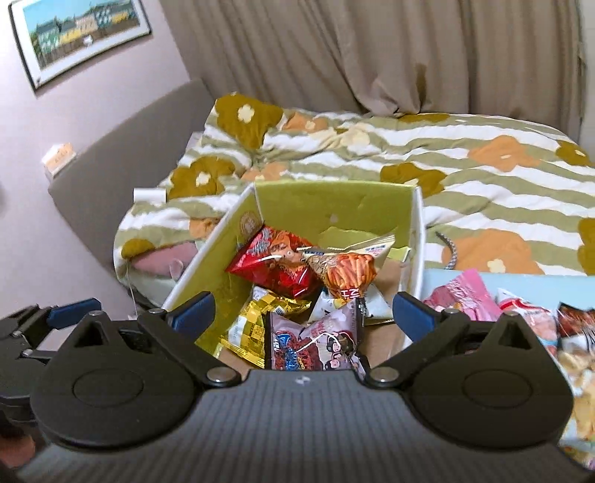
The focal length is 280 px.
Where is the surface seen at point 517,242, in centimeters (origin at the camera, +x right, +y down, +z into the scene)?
(54.7, 3.1, 54.4)

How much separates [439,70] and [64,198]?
1.687 metres

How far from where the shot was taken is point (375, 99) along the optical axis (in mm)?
1153

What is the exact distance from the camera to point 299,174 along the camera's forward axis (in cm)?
99.7

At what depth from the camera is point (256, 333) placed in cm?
30.5

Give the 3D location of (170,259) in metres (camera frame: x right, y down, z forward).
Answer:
(-0.410, 0.091, 0.799)

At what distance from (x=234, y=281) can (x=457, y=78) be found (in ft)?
4.220

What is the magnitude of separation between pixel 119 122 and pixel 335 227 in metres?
1.237

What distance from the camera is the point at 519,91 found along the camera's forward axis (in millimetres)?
883

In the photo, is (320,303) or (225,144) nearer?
(320,303)

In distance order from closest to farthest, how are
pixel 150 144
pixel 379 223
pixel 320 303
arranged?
pixel 320 303
pixel 379 223
pixel 150 144

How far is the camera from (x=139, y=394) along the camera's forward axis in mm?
43

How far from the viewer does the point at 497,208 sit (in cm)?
64.1

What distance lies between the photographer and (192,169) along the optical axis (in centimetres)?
107.7

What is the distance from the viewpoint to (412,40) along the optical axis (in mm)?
921

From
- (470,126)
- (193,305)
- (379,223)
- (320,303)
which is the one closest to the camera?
(193,305)

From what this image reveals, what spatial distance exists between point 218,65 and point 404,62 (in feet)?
3.331

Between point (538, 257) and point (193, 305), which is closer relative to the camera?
point (193, 305)

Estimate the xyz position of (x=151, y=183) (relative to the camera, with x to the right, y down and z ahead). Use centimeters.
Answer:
(-70.0, -22.0, 114.7)

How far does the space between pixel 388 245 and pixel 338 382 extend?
272mm

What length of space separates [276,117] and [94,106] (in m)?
0.871

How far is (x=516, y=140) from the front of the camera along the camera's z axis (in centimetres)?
77.6

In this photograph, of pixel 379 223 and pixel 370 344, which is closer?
pixel 370 344
